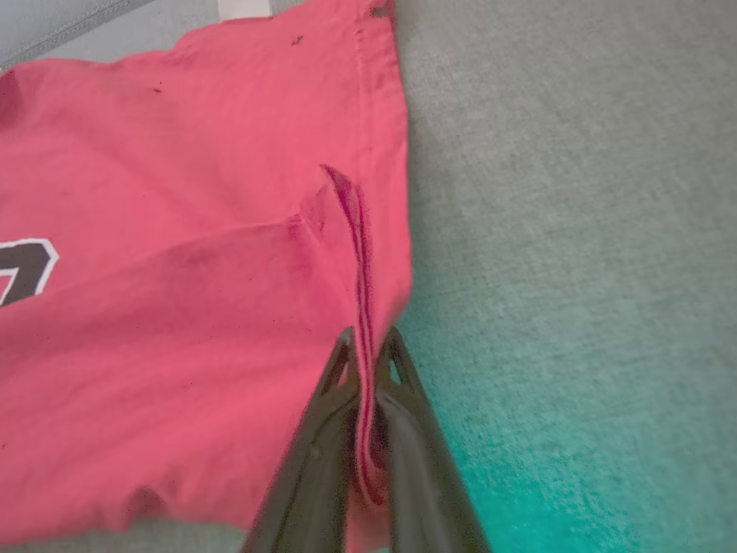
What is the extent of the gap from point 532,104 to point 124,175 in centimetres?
16.1

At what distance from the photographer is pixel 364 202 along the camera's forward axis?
0.405 feet

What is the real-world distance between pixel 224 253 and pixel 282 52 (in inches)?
4.34

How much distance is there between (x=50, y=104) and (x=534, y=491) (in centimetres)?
26.2

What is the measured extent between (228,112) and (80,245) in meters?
0.081

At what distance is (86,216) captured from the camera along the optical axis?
14.9 centimetres

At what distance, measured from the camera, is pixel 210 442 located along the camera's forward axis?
9.9 centimetres

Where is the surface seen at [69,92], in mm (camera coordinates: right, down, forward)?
(-146, -90, 185)

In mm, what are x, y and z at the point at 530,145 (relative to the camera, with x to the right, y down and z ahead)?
(54, -43, 130)

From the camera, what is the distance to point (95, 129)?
0.565 feet

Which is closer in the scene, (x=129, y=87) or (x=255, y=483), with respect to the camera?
(x=255, y=483)

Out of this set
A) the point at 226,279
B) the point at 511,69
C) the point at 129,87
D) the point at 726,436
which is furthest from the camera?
the point at 129,87

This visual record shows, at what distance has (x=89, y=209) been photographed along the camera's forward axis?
5.94 inches

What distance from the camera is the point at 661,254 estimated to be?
10.6cm

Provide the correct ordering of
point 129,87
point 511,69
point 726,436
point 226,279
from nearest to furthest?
point 726,436, point 226,279, point 511,69, point 129,87

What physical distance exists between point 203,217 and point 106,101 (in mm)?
96

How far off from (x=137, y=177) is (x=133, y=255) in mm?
41

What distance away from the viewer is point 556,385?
0.097 metres

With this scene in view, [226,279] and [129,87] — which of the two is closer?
[226,279]

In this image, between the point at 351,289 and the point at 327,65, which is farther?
the point at 327,65

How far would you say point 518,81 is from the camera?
14.4cm

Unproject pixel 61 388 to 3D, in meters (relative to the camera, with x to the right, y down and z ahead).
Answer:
(-0.100, 0.036, 0.118)

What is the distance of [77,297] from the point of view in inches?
4.85
